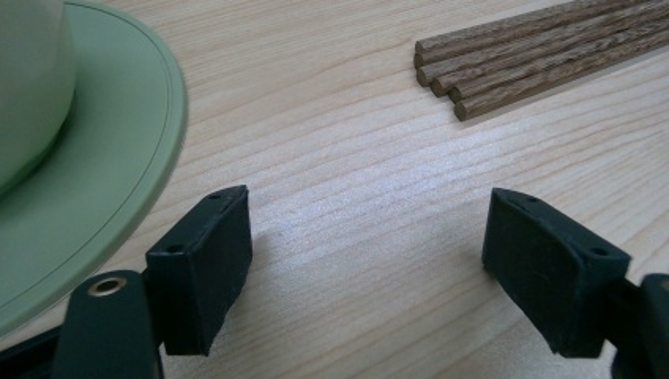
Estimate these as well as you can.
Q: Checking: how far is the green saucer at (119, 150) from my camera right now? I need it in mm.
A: 116 mm
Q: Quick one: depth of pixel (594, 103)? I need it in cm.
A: 13.7 cm
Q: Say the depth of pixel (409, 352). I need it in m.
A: 0.091 m
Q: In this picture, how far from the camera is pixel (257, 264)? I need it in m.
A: 0.102 m
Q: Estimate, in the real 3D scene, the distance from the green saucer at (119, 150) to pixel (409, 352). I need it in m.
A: 0.112 m
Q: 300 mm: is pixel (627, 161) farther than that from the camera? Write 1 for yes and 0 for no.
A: 0
